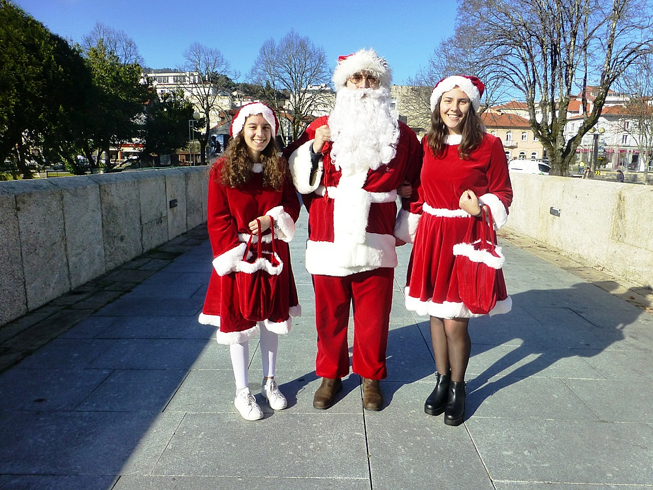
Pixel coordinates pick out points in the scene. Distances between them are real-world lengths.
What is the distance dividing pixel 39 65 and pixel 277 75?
2458 cm

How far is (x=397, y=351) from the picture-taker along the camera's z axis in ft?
11.3

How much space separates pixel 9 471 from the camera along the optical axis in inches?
81.4

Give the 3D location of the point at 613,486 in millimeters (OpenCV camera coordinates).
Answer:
(1272, 1070, 2016)

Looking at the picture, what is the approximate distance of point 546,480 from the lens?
2.05 m

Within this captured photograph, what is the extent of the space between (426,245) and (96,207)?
4.07 metres

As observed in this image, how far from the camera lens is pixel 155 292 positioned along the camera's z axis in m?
4.82

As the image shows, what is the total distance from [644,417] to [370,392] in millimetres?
1544

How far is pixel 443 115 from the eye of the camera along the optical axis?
2453 millimetres

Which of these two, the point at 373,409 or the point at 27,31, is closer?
the point at 373,409

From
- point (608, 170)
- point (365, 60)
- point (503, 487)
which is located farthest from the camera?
point (608, 170)

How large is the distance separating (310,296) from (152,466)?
280 centimetres

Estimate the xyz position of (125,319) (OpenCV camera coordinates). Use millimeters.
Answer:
(-1769, 656, 3992)

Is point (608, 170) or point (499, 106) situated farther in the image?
point (608, 170)

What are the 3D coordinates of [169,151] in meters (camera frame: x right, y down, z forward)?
(-12.71, -7.53, 36.81)

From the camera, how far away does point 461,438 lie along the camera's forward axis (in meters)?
2.38

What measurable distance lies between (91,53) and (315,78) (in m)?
18.3

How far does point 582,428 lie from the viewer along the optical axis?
2.45m

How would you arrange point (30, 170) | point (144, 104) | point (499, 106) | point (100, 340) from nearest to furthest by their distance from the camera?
point (100, 340) < point (30, 170) < point (499, 106) < point (144, 104)

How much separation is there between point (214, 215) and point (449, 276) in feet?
4.28

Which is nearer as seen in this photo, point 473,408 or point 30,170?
point 473,408

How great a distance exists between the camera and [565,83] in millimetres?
13242

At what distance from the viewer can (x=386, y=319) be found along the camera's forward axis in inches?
106
